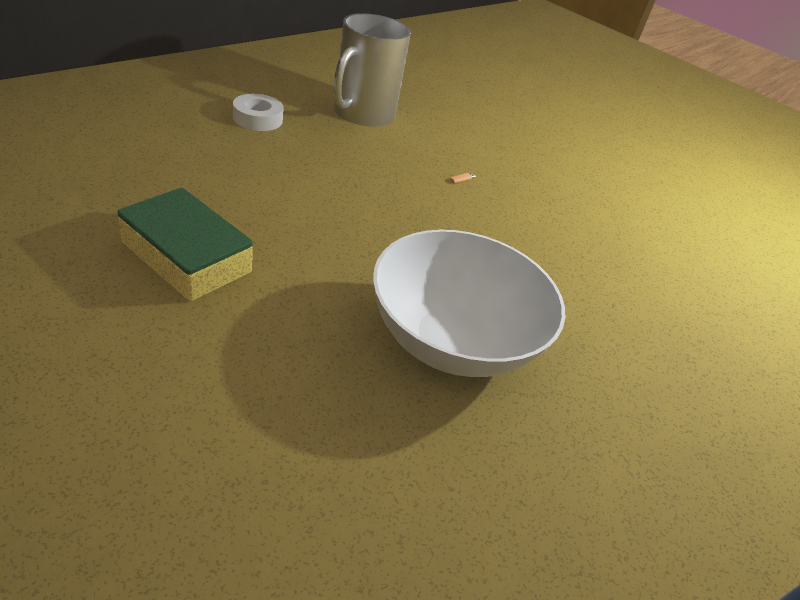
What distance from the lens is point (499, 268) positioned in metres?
0.58

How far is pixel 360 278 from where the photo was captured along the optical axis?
593 millimetres

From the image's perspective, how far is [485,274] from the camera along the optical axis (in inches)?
23.01

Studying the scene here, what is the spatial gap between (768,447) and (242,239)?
480 mm

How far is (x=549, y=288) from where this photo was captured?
544 mm

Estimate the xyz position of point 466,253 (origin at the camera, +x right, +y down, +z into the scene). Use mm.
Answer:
(62, -43, 583)

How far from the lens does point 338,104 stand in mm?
785

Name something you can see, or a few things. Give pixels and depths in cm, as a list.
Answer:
- sponge [185, 242]: 53.1 cm
- bowl [466, 302]: 58.4 cm

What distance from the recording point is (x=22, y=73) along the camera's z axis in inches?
32.14

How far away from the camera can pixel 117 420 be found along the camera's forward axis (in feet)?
1.42

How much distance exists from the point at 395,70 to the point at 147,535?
2.004 feet

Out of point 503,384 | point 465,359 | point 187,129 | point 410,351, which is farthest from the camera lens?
point 187,129

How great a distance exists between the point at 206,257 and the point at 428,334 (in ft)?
0.65

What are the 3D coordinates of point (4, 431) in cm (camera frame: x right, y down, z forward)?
(-26.1, 8.7, 41.3)

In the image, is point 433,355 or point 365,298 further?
point 365,298

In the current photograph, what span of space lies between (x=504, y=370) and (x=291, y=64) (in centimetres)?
64.9

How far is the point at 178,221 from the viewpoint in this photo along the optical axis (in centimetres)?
55.0

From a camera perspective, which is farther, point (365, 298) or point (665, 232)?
point (665, 232)
